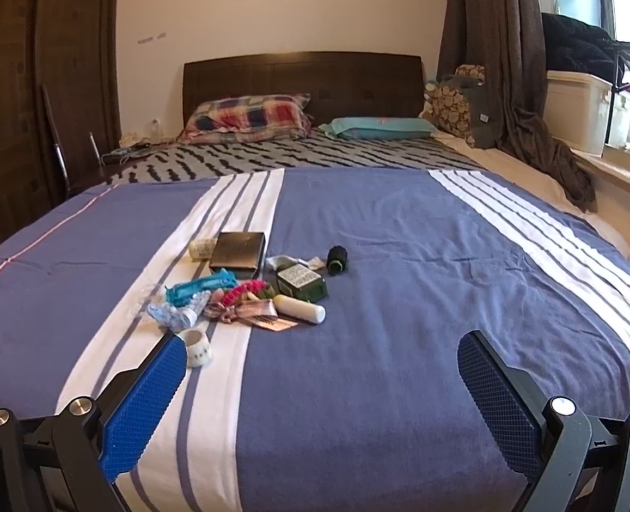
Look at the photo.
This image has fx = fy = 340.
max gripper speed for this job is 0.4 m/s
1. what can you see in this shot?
a bed, pillows, a curtain, a white bin, a chair and a pile of small items
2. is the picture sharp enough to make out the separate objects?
mostly, though it's a bit soft
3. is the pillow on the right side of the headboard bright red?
no, it's light blue
4. Using depth, how far is the tape roll @ x=198, y=346 from the curtain @ x=500, y=22?
Roughly 166.1 centimetres in a straight line.
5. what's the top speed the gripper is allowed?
0.4 m/s
